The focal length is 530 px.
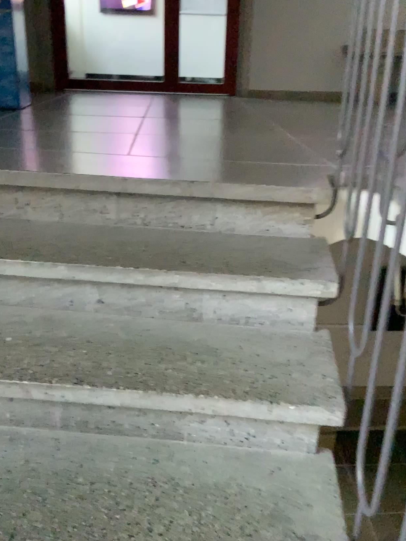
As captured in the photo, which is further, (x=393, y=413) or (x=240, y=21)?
(x=240, y=21)

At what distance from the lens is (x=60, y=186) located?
1.66m

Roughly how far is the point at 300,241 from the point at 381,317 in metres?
0.62

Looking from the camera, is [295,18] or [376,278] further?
[295,18]

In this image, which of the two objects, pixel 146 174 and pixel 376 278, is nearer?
pixel 376 278

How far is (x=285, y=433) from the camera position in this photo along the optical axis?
47.5 inches

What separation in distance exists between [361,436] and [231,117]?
266 centimetres

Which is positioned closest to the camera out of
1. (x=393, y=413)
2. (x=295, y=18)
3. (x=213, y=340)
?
(x=393, y=413)

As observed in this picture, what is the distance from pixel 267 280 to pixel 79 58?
4.23 meters

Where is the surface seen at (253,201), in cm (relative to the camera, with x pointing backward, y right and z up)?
(-160, 15, 21)

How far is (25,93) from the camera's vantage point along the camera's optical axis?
319 cm

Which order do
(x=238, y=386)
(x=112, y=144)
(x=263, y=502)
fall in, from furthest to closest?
(x=112, y=144) > (x=238, y=386) > (x=263, y=502)

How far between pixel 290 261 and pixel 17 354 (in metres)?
0.75

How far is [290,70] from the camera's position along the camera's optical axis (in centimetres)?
485

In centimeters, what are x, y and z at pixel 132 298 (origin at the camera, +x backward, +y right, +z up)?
(-144, -19, -8)

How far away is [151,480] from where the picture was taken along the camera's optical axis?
1128 mm

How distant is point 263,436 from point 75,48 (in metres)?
4.54

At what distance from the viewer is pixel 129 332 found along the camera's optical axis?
1.39 m

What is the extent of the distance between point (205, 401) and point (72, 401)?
12.1 inches

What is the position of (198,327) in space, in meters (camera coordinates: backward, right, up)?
(-1.42, -0.01, -0.15)

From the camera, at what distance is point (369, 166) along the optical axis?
3.67 ft

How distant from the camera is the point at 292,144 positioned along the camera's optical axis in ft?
7.50

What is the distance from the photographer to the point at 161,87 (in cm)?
495
